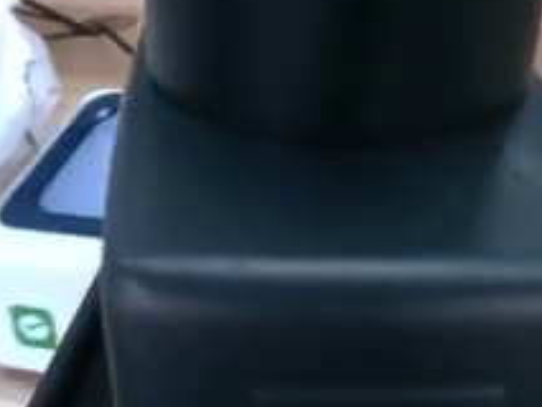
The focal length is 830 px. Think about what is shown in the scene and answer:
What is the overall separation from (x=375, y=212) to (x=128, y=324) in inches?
0.75

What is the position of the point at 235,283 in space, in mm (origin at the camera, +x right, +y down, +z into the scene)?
(-2, 5, 54)

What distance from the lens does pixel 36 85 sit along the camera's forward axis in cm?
45.6

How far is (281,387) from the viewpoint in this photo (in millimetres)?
57

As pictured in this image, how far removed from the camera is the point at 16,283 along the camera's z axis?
0.281 metres

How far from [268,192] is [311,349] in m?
0.012

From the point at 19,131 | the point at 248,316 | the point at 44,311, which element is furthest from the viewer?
the point at 19,131

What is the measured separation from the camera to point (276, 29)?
0.062 m

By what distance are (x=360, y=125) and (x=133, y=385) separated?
2.6 centimetres

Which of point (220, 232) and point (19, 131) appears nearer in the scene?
point (220, 232)

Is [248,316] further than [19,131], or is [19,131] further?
[19,131]

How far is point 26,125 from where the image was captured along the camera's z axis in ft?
1.444

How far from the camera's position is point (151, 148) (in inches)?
2.56

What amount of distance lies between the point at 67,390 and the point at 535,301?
0.055m

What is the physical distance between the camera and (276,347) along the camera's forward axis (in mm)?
56

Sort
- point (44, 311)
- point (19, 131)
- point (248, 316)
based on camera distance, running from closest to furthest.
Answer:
point (248, 316) → point (44, 311) → point (19, 131)

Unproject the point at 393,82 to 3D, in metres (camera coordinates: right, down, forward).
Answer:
(0.009, -0.009, 0.063)

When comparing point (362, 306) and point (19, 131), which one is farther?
point (19, 131)

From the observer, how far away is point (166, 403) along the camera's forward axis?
58 millimetres

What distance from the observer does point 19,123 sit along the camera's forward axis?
432 mm

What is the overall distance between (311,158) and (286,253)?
0.038 feet

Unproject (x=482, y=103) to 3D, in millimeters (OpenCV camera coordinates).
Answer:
(16, -8, 67)
